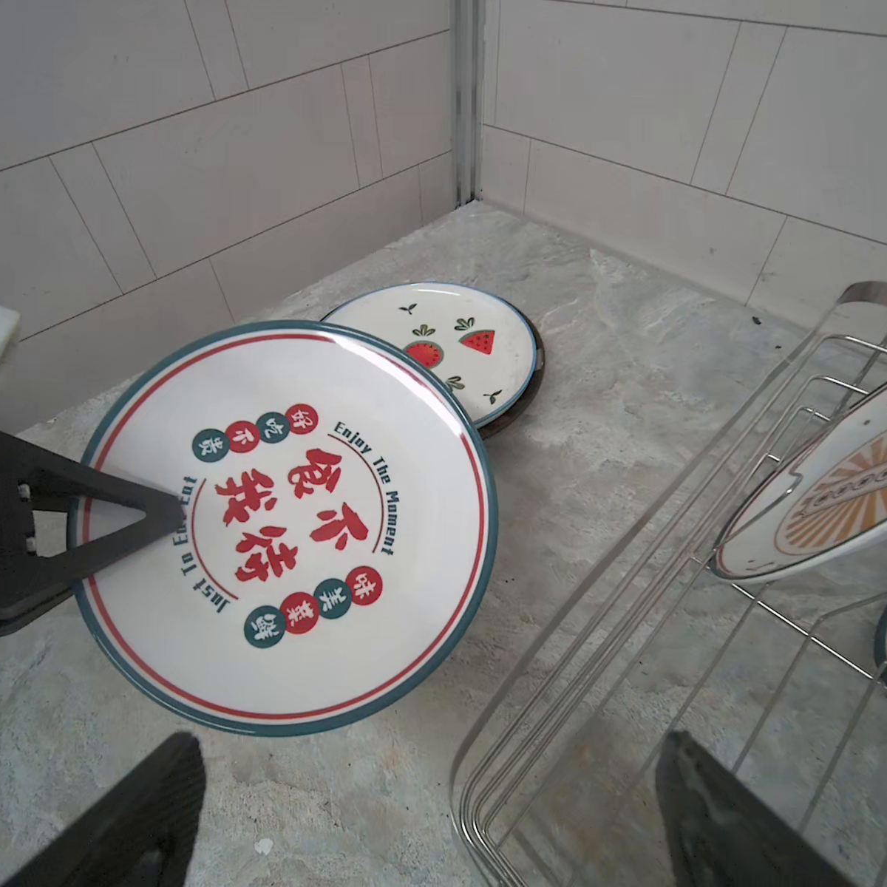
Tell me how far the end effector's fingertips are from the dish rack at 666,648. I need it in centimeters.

26.2cm

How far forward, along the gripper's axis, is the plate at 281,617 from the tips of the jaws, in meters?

0.121m

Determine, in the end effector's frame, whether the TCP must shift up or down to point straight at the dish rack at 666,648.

Down

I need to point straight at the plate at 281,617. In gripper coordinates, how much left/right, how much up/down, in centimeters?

Left by 6.0cm; down by 7.3cm

